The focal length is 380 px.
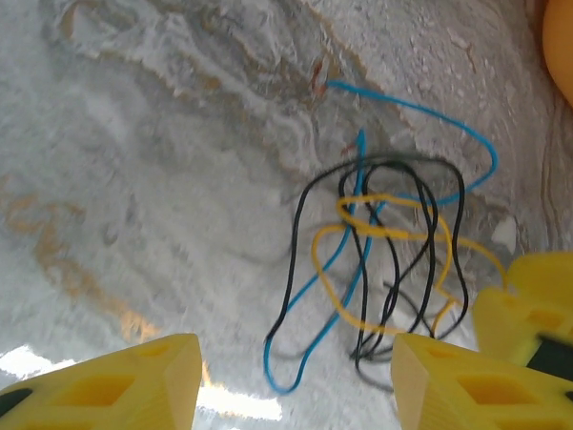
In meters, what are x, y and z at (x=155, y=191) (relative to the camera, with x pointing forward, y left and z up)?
(0.129, 0.045, 0.008)

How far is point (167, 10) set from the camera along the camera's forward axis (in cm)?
12.3

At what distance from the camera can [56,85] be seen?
0.11 m

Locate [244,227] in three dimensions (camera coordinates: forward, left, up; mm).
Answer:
(143, 16, -5)

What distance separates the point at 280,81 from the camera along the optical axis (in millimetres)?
141

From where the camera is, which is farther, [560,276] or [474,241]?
[474,241]

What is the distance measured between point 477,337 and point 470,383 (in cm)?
9.0

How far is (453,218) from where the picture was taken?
18.5cm

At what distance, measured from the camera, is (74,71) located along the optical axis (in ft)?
0.38

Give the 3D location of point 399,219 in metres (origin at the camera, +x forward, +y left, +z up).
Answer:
(0.172, -0.052, -0.002)

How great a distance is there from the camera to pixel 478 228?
0.633ft

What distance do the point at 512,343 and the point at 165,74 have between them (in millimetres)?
146

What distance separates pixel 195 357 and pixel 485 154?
171 millimetres

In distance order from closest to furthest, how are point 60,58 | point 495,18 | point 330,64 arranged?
point 60,58
point 330,64
point 495,18

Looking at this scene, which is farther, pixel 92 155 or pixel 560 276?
pixel 560 276

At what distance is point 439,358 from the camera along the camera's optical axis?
7.6 centimetres

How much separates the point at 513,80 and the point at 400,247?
0.11 m

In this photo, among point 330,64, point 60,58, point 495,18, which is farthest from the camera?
point 495,18

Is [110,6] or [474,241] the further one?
[474,241]

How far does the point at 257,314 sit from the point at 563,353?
0.10 m

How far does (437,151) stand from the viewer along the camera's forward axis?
176mm

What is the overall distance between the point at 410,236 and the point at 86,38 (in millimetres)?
149

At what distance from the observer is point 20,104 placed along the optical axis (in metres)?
0.11
